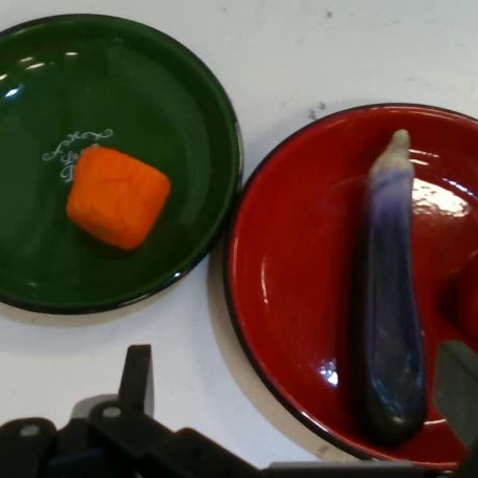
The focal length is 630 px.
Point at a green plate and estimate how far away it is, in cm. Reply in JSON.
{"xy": [56, 86], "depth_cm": 47.2}
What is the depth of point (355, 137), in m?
0.44
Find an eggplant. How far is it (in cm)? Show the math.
Location: (391, 387)
Opposite edges: (377, 159), (394, 444)
Size in pixels = sqrt((394 - 377)**2 + (444 - 159)**2) = 286 px
True size ~ 18.1 cm
Distance from the camera = focal length * true size / size in pixels = 630 * 18.1 / 286 = 39.9 cm
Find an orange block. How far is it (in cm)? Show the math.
Location: (118, 193)
Opposite edges: (74, 177), (157, 218)
Size in pixels = sqrt((157 - 74)**2 + (218 - 177)**2) = 93 px
True size ~ 5.8 cm
Distance from the camera = focal length * true size / size in pixels = 630 * 5.8 / 93 = 39.3 cm
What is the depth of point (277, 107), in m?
0.48
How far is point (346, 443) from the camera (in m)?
0.36
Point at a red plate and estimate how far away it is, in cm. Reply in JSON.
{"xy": [298, 214], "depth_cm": 44.3}
